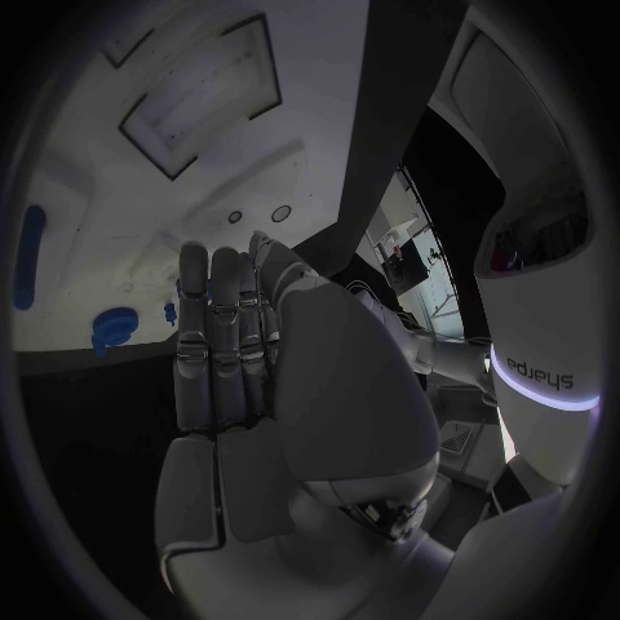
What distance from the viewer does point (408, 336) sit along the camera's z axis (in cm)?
43.5

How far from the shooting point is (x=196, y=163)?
0.081m

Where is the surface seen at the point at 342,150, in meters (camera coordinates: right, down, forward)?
(0.035, -0.119, 0.133)

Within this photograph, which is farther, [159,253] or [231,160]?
[159,253]

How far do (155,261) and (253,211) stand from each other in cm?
9.9

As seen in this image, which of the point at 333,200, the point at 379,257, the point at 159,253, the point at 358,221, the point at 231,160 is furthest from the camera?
the point at 379,257

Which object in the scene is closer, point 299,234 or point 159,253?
point 159,253

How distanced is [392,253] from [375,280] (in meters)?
0.392

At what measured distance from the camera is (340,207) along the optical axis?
231mm

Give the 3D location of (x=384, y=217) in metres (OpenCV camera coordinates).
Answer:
(0.665, -0.617, 1.281)

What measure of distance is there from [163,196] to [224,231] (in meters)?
0.065

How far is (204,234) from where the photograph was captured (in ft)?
0.437

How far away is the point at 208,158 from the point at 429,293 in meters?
3.283

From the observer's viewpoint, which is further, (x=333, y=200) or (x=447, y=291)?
(x=447, y=291)

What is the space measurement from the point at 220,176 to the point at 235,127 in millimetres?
42

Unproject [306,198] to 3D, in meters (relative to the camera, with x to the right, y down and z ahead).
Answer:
(0.002, -0.096, 0.171)

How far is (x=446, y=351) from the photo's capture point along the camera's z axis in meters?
0.387

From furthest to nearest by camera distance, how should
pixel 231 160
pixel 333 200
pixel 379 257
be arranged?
pixel 379 257 > pixel 333 200 > pixel 231 160

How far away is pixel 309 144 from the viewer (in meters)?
0.113

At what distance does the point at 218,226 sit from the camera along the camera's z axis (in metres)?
0.135

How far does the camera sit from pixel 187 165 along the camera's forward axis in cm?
6.5

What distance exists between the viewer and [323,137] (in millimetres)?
112

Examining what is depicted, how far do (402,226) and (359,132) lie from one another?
1.524 m
